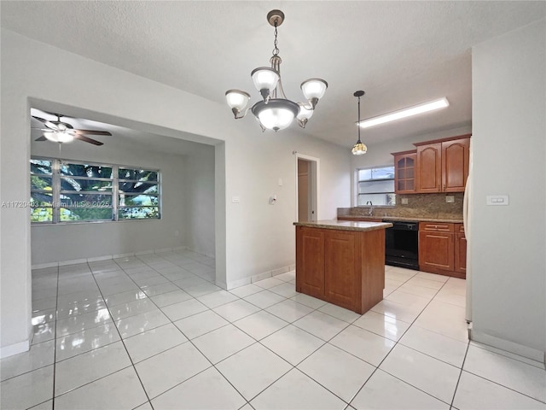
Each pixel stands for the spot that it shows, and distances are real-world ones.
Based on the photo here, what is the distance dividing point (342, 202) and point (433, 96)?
2.95 meters

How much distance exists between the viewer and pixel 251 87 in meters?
2.71

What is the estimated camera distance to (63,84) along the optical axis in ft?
6.74

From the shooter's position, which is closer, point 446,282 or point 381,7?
point 381,7

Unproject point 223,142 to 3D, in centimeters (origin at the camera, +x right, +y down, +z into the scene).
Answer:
(-73, -91, 321)

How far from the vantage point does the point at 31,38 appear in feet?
6.26

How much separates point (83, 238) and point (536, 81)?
700 cm

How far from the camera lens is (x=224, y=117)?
3184 mm

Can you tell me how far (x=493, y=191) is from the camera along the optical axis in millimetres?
1896

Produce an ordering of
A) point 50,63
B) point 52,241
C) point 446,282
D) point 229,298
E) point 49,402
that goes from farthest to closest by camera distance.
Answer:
point 52,241 → point 446,282 → point 229,298 → point 50,63 → point 49,402

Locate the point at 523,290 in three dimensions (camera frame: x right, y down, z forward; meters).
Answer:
(2.02, 0.69, 1.78)

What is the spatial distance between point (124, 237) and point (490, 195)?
6.40 metres

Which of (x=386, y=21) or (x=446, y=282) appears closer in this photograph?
(x=386, y=21)

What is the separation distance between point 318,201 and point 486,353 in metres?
3.33

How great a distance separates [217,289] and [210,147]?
127 inches

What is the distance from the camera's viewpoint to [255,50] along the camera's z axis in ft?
6.77

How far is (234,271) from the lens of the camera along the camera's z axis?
330 centimetres

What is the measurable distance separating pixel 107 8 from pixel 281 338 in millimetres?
2975

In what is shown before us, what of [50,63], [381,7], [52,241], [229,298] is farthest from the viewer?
[52,241]

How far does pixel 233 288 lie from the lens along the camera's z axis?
3.25m

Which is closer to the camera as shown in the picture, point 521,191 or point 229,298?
point 521,191

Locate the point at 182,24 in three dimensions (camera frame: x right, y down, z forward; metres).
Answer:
(-0.73, -1.44, 1.77)

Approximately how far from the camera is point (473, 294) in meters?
2.00
